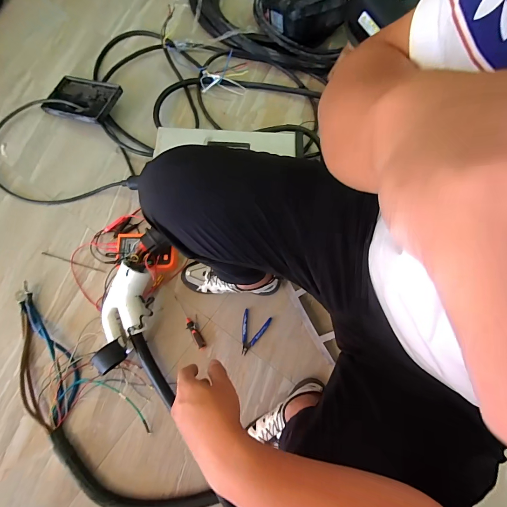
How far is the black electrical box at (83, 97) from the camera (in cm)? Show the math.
Opposite edges: (42, 107), (122, 91)
True size ≈ 28.4 cm
Size in pixels = √((122 - 42)² + (107 - 91)²) = 82 px
Focal length ≈ 280 px
Distance = focal length × true size / size in pixels = 280 × 28.4 / 82 = 97.0 cm
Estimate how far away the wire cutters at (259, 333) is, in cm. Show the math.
Opposite edges: (272, 317), (242, 354)
True size ≈ 13.2 cm
Size in pixels = √((272 - 242)² + (354 - 317)²) = 48 px
Distance = focal length × true size / size in pixels = 280 × 13.2 / 48 = 77.0 cm
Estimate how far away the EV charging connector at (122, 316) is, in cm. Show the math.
Opposite edges: (140, 270), (102, 374)
True size ≈ 27.9 cm
Size in pixels = √((140 - 102)² + (374 - 270)²) = 111 px
Distance = focal length × true size / size in pixels = 280 × 27.9 / 111 = 70.4 cm
